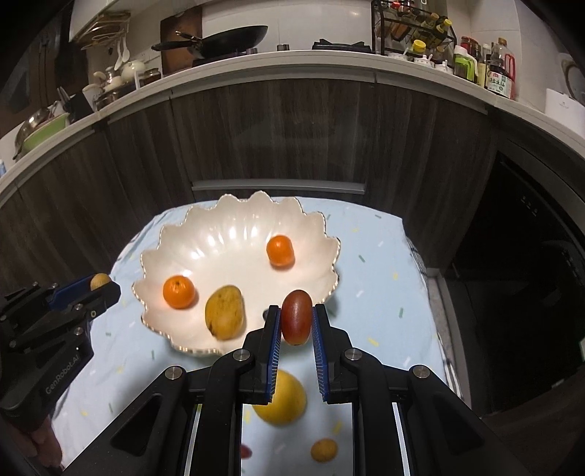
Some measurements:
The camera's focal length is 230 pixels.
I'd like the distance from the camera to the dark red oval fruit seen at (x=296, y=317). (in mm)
113 millimeters
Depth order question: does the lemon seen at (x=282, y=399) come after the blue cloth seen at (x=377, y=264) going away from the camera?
nope
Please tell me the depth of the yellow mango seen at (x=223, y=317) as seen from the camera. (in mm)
243 millimeters
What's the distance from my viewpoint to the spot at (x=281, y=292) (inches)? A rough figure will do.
12 inches
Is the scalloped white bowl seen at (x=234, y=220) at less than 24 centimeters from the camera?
nope
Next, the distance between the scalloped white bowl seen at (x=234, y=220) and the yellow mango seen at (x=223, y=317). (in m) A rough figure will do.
0.19 meters
